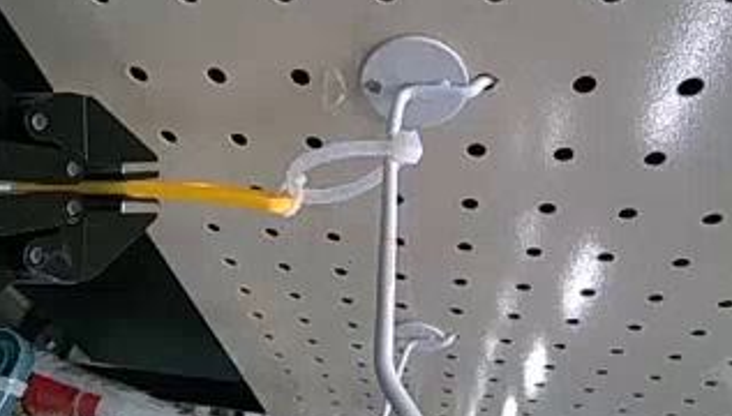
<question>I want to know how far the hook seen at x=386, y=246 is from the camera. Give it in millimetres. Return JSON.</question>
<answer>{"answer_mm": 119}</answer>
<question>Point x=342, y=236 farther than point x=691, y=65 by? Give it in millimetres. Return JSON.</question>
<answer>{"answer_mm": 88}</answer>
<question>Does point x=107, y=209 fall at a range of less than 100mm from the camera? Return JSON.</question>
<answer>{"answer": false}</answer>
